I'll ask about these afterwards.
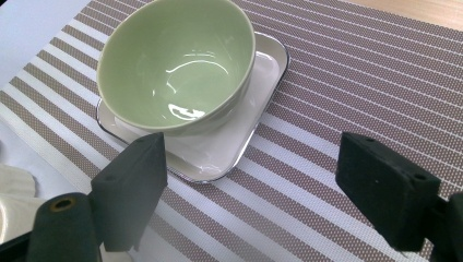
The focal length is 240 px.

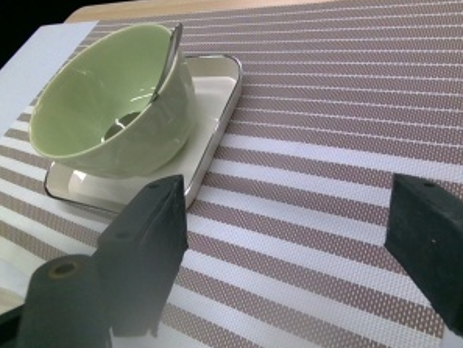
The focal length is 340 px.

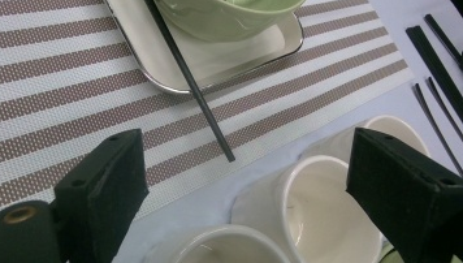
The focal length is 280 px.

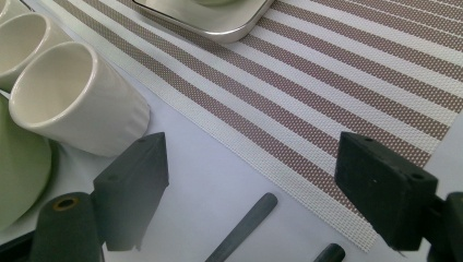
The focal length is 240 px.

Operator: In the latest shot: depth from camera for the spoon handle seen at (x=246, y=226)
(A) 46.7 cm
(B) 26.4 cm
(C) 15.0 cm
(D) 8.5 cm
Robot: C
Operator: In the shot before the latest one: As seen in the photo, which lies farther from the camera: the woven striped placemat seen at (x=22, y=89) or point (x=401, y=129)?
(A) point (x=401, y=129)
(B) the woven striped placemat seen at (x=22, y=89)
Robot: A
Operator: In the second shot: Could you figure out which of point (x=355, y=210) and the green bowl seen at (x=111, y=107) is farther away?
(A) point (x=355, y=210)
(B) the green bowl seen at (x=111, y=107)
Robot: B
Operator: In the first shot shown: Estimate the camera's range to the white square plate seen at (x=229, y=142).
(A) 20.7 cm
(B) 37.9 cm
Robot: A
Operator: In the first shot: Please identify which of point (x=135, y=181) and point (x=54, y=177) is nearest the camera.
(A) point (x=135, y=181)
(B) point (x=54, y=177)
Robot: A
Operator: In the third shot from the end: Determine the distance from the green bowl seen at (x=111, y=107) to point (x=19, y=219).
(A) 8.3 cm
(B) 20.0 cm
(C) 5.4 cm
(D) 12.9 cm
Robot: D
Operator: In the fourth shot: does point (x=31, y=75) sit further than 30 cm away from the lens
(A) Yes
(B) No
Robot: B
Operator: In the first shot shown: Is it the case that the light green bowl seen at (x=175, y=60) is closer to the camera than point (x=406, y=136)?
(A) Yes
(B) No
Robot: B
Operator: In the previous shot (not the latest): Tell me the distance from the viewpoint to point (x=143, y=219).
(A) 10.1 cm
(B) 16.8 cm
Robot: B
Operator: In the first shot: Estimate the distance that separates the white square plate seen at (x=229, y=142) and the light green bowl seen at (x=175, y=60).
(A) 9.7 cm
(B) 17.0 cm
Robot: A
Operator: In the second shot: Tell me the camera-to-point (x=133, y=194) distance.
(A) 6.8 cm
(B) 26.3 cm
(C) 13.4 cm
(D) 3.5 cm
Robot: B
